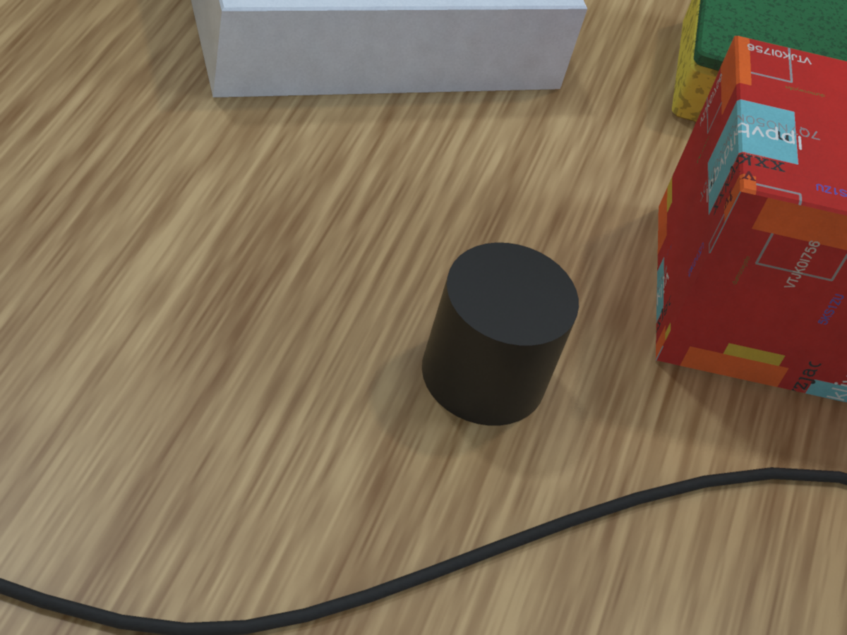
Operator: Now find how far point (258, 248) is from the cylinder at (498, 333). (in millimeters)
Robot: 91 millimeters.
Operator: Now find how far point (657, 233) is from point (226, 585). (in millimeters)
Robot: 192 millimeters.
Operator: Now find how far point (354, 61) is from point (779, 357). (in millimeters)
Robot: 167 millimeters.
Operator: Now find how far point (569, 519) is from point (121, 235). (in millimeters)
Robot: 156 millimeters.
Operator: the depth at point (226, 585) in millimeters?
Robot: 356 millimeters.
Operator: How far does the cylinder at (498, 333) lie from the point of view of this shot in millimeters?
Robot: 377 millimeters.
Operator: Let me know the depth of point (354, 61). (in millimeters)
Robot: 471 millimeters.
